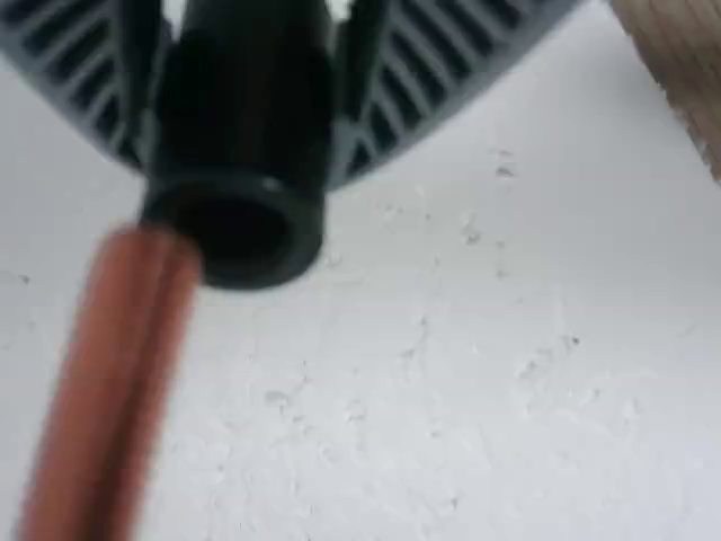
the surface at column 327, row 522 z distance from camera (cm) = 20.1
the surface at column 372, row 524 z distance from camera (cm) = 20.0
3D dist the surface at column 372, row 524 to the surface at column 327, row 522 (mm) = 18
